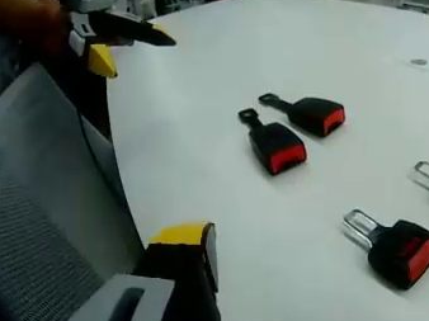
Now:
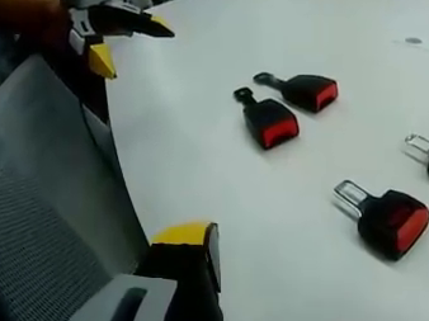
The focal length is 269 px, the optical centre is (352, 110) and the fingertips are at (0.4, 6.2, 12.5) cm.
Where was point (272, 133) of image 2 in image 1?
[279, 159]
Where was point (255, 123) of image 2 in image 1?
[262, 148]
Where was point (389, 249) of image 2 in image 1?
[399, 279]
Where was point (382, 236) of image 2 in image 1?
[392, 266]
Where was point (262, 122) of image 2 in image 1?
[268, 146]
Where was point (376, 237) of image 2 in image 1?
[386, 268]
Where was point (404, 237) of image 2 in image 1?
[414, 268]
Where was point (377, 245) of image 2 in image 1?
[387, 275]
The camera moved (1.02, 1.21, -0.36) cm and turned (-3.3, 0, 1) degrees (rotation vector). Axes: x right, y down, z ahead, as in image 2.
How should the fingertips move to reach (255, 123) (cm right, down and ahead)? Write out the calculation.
Same point in image 1: (262, 148)
Lens distortion: small
Corrected for the turn = (262, 148) rotated by (3.3, 0, -1) degrees = (263, 134)
Parallax in y = 134 − 123 = 11 px
Pixels from centre = 134 − 110 = 24 px
Depth = (focal length × move down − pixels from centre × move ahead) / parallax = (269 × 1.21 − 24 × (-0.36)) / 11 = (325.49 − (-8.64)) / 11 = 334.13 / 11 = 30.4 cm
Right of the camera ≈ -11.5 cm
Down from the camera ≈ 1.6 cm
From the fingertips = (right, down, depth) − fingertips = (-11.5, 1.6, 30.4) − (0.4, 6.2, 12.5) = (-11.9, -4.6, 17.9) cm
Between the fingers? no
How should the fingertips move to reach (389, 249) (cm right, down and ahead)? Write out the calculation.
Same point in image 1: (399, 279)
Lens distortion: too large to triangulate
Depth by eye ≈ 18.9 cm
Right of the camera ≈ 2.8 cm
Down from the camera ≈ 10.9 cm
From the fingertips = (right, down, depth) − fingertips = (2.8, 10.9, 18.9) − (0.4, 6.2, 12.5) = (2.4, 4.7, 6.4) cm
Between the fingers? no
